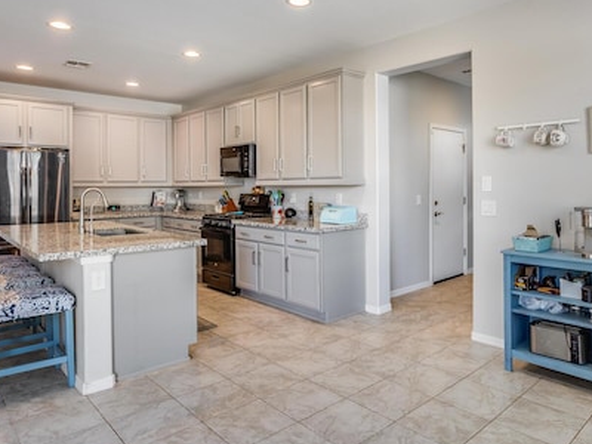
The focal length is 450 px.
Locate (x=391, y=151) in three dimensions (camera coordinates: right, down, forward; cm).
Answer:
(106, -77, 479)

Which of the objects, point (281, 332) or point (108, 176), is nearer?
point (281, 332)

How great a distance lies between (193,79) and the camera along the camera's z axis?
5743mm

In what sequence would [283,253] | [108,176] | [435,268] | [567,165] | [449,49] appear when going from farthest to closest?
[108,176]
[435,268]
[283,253]
[449,49]
[567,165]

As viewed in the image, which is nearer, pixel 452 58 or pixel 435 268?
pixel 452 58

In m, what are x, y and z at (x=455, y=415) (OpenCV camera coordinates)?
(0.88, 1.06, 2.47)

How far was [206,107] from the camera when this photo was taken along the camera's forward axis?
634 cm

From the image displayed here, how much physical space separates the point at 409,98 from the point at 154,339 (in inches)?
141

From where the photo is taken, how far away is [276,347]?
11.8ft

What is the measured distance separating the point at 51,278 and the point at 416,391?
273cm

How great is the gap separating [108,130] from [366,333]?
481 cm

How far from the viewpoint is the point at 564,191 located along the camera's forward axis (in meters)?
2.93

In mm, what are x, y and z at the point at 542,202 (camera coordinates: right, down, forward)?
(1772, -143, 3057)

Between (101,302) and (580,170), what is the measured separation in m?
3.23

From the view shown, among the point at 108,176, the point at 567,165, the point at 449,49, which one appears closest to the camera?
the point at 567,165

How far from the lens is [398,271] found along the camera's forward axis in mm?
4972

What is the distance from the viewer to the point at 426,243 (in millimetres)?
5288

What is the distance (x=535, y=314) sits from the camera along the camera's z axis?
289 cm

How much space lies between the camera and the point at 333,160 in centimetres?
436

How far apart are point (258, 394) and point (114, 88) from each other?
503 centimetres

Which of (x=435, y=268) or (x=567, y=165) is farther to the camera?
(x=435, y=268)

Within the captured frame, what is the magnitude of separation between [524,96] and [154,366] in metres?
3.24

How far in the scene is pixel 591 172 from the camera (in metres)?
2.79
